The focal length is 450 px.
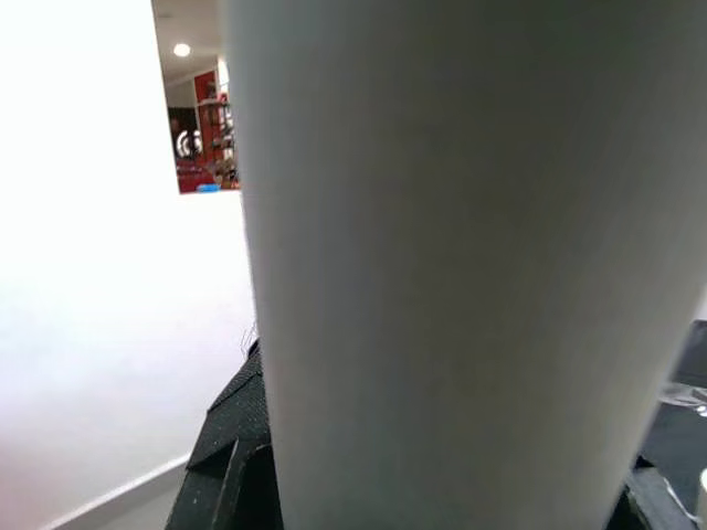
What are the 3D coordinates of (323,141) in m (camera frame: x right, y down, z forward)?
(-0.003, -0.011, 0.042)

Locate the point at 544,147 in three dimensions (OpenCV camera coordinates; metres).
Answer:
(0.017, -0.010, 0.039)

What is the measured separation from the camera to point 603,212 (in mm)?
41

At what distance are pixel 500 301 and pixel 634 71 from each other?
2.3cm

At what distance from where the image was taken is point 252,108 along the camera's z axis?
4.4cm

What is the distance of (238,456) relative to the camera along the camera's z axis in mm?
64

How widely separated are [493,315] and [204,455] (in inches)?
1.90

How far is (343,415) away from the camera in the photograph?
0.05m

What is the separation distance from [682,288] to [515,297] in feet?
0.06

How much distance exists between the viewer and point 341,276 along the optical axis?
46mm

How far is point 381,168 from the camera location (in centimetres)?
4.1

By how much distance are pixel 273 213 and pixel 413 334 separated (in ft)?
0.06

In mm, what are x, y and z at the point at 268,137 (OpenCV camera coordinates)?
(-8, -12, 44)

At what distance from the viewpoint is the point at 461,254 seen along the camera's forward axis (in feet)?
0.14

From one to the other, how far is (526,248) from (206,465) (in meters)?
0.06

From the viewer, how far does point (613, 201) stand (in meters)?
0.04

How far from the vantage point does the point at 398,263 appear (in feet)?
0.15

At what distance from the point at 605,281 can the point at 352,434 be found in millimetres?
33
